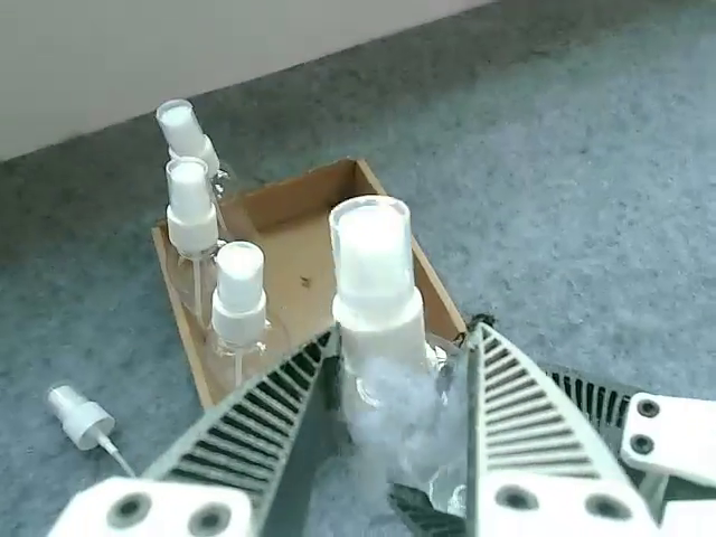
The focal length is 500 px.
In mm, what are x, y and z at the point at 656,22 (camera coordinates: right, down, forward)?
(311, -255, 526)

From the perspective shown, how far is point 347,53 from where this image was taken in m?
0.499

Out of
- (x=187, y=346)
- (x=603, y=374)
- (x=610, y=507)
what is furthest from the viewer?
(x=603, y=374)

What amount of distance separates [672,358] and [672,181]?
0.524ft

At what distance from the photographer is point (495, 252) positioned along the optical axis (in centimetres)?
37.0

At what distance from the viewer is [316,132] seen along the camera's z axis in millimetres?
438

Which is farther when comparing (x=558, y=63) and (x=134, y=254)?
(x=558, y=63)

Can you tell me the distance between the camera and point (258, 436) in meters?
0.096

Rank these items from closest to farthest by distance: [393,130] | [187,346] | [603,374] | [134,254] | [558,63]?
[187,346] → [603,374] → [134,254] → [393,130] → [558,63]

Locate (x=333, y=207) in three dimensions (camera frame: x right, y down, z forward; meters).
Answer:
(-0.018, -0.047, 0.391)

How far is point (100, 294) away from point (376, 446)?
281 millimetres

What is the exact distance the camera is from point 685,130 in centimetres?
43.8

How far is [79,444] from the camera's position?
28.5cm

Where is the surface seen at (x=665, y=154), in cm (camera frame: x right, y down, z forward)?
(25.6, -9.4, 42.3)

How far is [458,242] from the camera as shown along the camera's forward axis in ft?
1.230

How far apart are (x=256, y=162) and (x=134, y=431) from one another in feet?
0.735

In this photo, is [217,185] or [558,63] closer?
[217,185]

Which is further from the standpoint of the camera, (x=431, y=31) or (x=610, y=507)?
(x=431, y=31)

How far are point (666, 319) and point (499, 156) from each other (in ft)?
0.577

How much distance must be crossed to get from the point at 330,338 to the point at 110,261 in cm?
29.4

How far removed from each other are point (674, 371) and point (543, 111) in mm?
247

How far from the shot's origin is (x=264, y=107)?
456 millimetres

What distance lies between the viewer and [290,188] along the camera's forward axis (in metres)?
0.359
